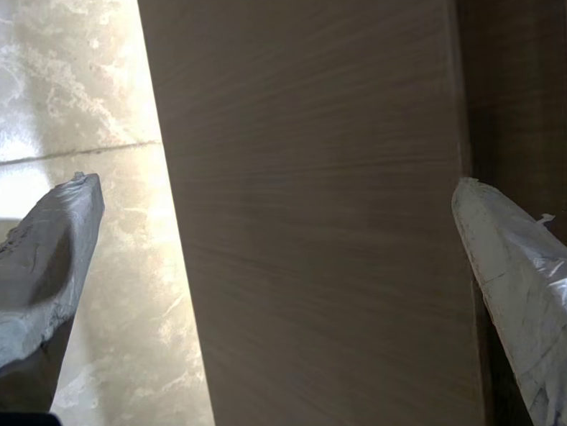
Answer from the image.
Find how much deeper pixel (x=25, y=80) is than pixel (x=330, y=65) in this image.
(a) 11.3 inches
(b) 7.2 inches
a
I'd like the distance from the camera to pixel (x=440, y=334).
(a) 13.8 inches
(b) 28.7 inches
(c) 6.6 inches
c
what depth is pixel (x=150, y=8) at
(a) 12.6 inches
(b) 6.3 inches
a
From where this photo was taken, how far away is pixel (x=164, y=389)?
(a) 91.7 inches
(b) 45.4 inches
(c) 185.3 inches
(d) 22.4 inches
d
What's the camera depth reading for pixel (x=298, y=288)?
(a) 5.9 inches
(b) 9.4 inches
(c) 3.7 inches
(d) 15.1 inches
b
distance from camera to pixel (x=101, y=48)?
(a) 38.3 inches
(b) 20.3 inches
b
Checking: how far is pixel (x=330, y=65) from pixel (x=440, y=334)?
(a) 4.3 inches
(b) 2.0 inches
(c) 0.9 inches
(d) 9.2 inches
a
how far between pixel (x=101, y=48) and pixel (x=150, y=8)
(a) 9.1 inches
(b) 15.2 inches
a
